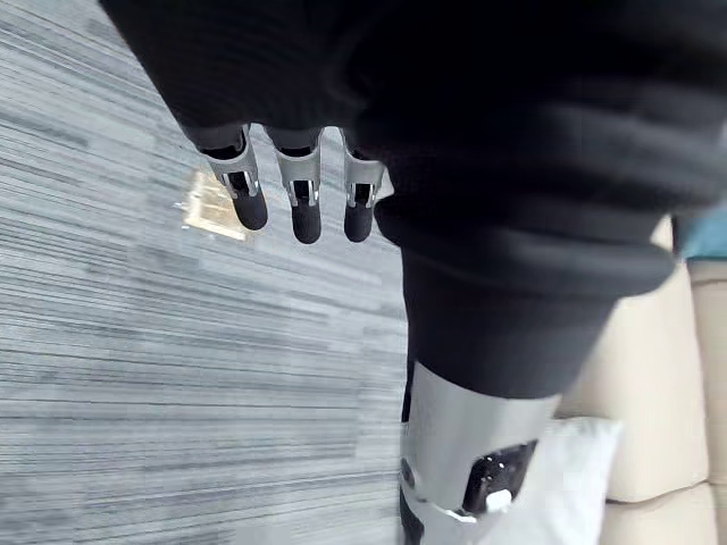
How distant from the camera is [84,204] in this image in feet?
1.571

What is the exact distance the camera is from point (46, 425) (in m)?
0.423

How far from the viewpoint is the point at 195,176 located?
0.565 m

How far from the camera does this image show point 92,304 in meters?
0.468

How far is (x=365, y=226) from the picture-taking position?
0.558ft

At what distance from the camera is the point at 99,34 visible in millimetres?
520

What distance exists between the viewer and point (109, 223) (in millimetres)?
491

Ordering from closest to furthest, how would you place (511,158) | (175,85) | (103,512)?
(511,158) → (175,85) → (103,512)

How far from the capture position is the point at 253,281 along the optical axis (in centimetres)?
59.5

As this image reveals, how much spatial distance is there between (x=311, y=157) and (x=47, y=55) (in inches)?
23.72

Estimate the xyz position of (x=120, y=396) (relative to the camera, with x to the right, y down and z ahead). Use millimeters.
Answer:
(-342, 156, 470)

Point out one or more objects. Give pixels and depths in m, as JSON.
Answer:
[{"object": "white cushion", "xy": [557, 489], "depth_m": 0.640}]

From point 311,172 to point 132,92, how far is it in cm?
56.2

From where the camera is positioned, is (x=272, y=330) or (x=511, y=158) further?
(x=272, y=330)

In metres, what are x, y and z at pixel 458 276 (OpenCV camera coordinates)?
(0.013, -0.001, 0.050)

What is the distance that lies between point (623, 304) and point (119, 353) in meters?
0.951

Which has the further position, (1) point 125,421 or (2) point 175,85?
(1) point 125,421
